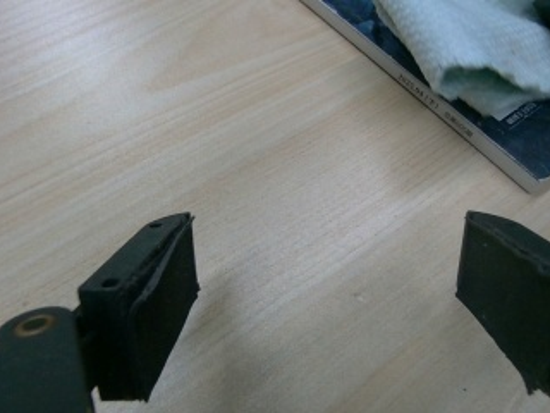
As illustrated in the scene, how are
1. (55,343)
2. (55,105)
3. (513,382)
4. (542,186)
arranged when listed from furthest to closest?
(55,105), (542,186), (513,382), (55,343)

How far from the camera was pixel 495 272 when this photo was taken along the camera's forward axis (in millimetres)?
76

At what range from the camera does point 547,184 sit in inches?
4.99

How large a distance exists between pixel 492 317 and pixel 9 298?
0.136 m

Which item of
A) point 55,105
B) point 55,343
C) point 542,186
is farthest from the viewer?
point 55,105

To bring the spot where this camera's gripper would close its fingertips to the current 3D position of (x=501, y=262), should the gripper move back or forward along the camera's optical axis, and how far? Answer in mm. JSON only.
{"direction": "back", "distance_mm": 38}

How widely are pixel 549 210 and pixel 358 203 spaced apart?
6.6 centimetres

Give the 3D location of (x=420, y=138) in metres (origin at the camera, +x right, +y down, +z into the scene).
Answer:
(0.055, -0.026, 0.139)

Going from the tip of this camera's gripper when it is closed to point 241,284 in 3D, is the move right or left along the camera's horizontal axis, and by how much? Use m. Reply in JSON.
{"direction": "left", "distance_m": 0.027}

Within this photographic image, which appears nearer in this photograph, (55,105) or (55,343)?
(55,343)

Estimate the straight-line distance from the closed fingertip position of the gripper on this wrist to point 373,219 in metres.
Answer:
0.021

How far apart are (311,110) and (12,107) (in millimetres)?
120

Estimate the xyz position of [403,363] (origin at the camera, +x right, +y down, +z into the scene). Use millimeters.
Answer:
(37, 45, 104)

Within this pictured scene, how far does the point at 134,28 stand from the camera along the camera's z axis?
17.5 cm

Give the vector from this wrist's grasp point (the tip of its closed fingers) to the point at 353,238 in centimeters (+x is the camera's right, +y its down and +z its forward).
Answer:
(0.9, 0.3, 1.0)

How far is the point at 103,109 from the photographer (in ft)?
0.504

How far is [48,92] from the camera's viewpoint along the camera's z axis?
15.9cm

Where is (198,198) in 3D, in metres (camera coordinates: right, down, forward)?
(-0.027, -0.003, 0.133)

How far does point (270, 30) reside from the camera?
6.69 inches

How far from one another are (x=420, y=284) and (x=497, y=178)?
5.2cm

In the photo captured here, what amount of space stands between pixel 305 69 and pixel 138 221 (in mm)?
91

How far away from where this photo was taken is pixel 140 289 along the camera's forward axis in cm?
6.9

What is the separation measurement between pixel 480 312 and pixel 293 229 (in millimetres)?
62

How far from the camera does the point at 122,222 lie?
0.130 m

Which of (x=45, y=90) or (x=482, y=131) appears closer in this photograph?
(x=482, y=131)

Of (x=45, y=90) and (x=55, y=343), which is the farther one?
(x=45, y=90)

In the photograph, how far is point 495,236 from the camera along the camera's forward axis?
0.076 meters
